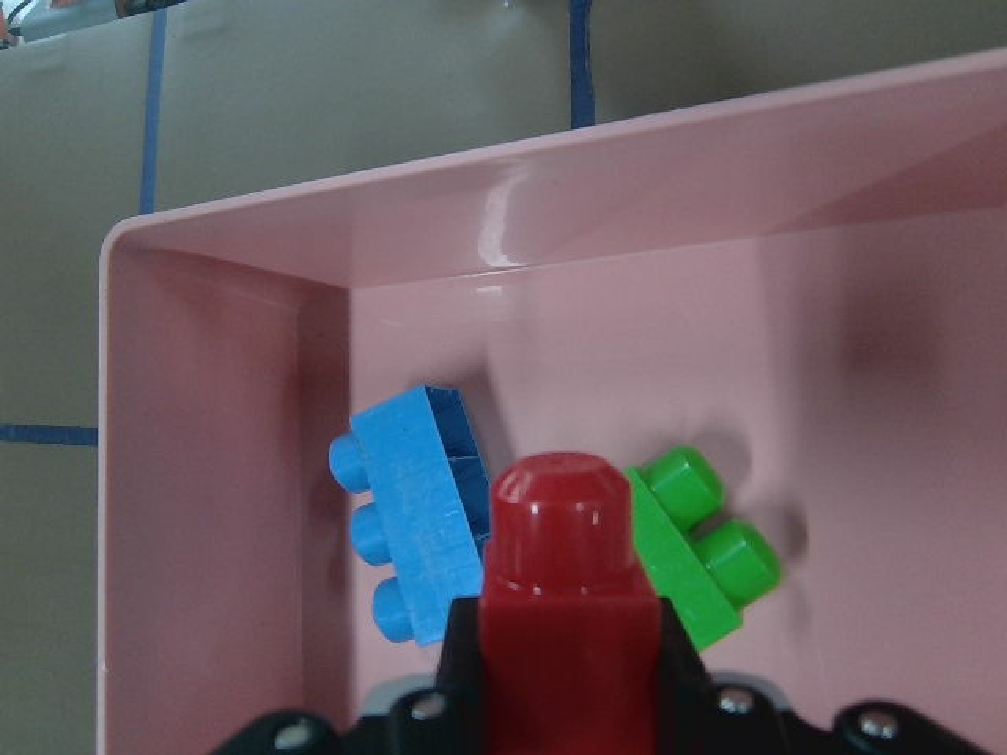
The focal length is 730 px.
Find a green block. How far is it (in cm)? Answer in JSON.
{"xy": [718, 573], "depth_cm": 24.6}
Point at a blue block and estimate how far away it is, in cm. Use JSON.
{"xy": [406, 449], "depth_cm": 28.5}
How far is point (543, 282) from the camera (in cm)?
30.7
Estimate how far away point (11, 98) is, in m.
0.44
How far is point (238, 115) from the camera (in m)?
0.38
